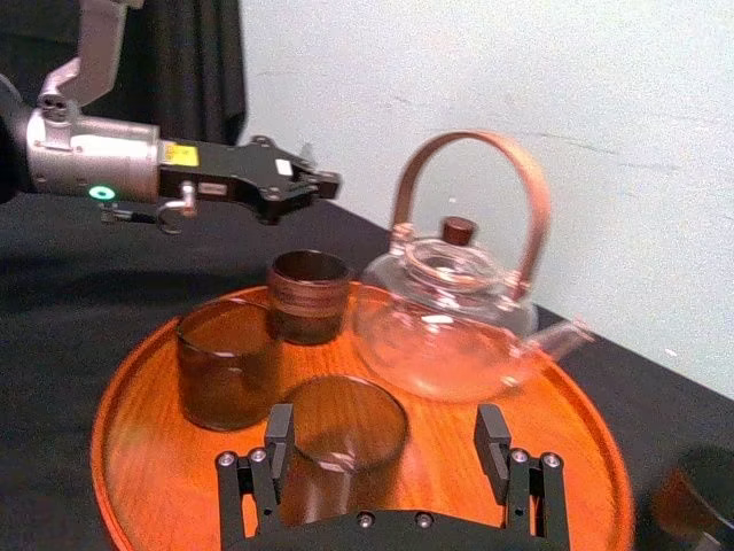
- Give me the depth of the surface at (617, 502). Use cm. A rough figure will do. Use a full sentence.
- Seen from the camera, the surface at (617, 502) lies at a depth of 26 centimeters.
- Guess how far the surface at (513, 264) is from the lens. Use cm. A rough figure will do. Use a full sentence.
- The surface at (513, 264) lies at roughly 56 centimeters from the camera.
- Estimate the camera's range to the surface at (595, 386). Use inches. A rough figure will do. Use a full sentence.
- The depth of the surface at (595, 386) is 15 inches.
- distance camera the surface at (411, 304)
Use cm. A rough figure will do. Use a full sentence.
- The estimated depth of the surface at (411, 304) from the camera is 33 centimeters.
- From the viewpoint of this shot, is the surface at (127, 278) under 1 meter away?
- yes
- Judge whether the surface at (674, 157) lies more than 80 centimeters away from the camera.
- no
